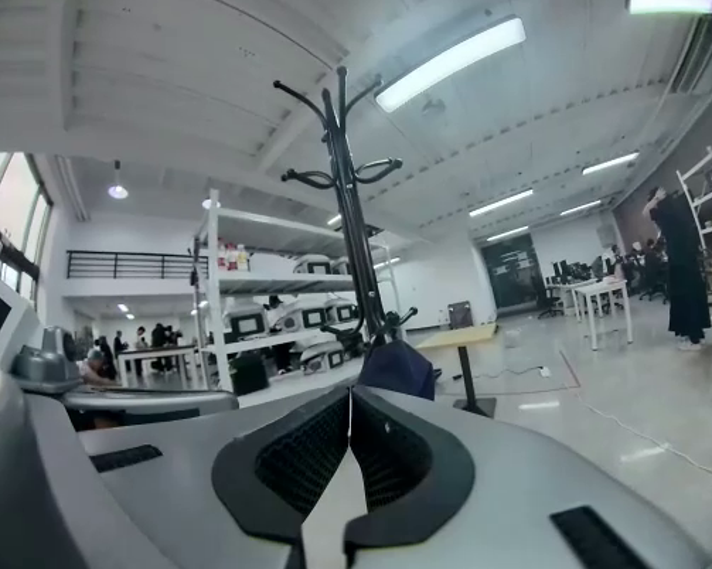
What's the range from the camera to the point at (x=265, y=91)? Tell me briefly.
I'd estimate 4.2 feet.
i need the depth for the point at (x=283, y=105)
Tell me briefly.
Somewhere near 4.8 feet.
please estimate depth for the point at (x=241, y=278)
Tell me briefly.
4.0 feet or so.
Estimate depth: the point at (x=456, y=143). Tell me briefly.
It's roughly 7.5 feet from the lens.
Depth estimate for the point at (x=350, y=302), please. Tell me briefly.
The point at (x=350, y=302) sits about 7.2 feet away.
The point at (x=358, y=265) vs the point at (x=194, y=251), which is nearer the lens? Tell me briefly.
The point at (x=358, y=265), I think.
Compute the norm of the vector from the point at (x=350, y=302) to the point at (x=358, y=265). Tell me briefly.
About 5.8 feet, straight-line.
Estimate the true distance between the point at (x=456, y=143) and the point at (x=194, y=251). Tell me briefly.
It's about 10.2 feet.
